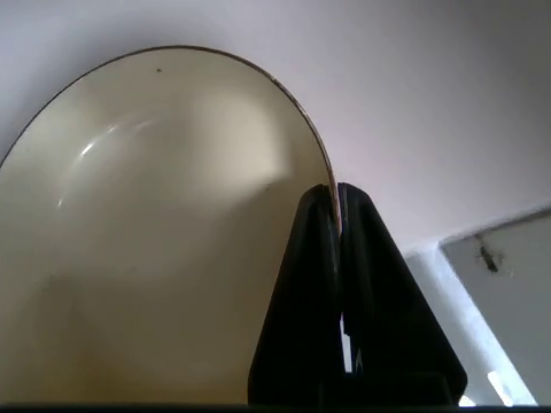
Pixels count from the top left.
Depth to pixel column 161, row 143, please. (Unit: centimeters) 18.1 cm
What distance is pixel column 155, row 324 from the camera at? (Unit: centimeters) 17.4 cm
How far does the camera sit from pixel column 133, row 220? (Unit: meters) 0.181 m
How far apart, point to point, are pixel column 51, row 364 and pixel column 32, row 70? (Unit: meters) 0.158 m
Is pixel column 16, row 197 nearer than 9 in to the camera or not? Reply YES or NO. YES
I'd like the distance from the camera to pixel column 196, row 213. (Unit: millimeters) 175 mm
